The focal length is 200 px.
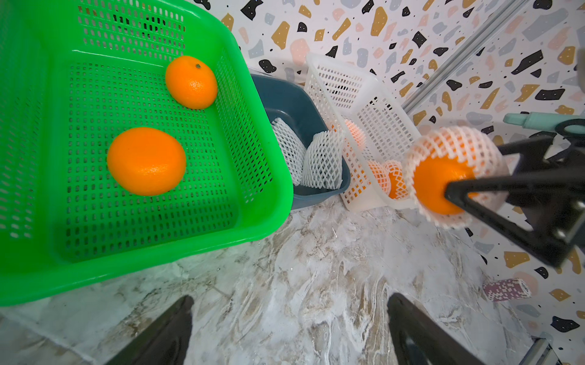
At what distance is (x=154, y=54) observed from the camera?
33.2cm

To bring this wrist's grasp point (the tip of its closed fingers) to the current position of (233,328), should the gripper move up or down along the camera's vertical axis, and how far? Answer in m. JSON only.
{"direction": "down", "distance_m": 0.097}

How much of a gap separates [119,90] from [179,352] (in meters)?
0.35

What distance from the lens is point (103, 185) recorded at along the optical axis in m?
0.23

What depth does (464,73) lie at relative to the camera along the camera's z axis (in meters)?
0.62

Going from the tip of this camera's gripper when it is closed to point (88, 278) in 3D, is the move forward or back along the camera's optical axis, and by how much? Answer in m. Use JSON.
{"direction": "forward", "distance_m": 0.039}

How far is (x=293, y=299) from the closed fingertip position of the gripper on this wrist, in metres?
0.20

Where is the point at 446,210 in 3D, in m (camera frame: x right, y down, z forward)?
(0.141, 0.017, 0.183)

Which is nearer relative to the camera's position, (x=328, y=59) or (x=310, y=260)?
(x=310, y=260)

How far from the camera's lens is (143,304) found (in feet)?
0.68

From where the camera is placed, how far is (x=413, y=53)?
1.934 feet

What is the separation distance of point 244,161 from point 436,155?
8.88 inches

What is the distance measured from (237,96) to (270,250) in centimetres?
21.7

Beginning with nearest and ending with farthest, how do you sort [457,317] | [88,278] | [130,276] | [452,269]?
[88,278], [130,276], [457,317], [452,269]

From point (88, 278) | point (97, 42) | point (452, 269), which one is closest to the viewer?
point (88, 278)

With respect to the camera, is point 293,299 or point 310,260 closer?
point 293,299

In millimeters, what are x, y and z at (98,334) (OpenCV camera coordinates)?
(-172, 122, 184)

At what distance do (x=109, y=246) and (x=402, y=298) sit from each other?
0.871 ft

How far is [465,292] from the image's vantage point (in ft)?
1.48

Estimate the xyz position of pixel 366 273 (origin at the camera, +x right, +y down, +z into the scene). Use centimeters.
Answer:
(13.2, 13.5, 35.2)

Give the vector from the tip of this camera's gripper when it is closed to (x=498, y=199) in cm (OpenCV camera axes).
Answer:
(15.9, -4.3, 6.0)

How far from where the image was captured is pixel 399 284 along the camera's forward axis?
374 millimetres

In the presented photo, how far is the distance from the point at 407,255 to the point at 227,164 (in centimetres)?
39.1

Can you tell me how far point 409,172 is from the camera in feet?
0.65

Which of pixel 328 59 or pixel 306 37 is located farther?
pixel 306 37

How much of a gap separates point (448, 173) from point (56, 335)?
0.36 metres

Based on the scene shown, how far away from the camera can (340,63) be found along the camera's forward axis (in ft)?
1.53
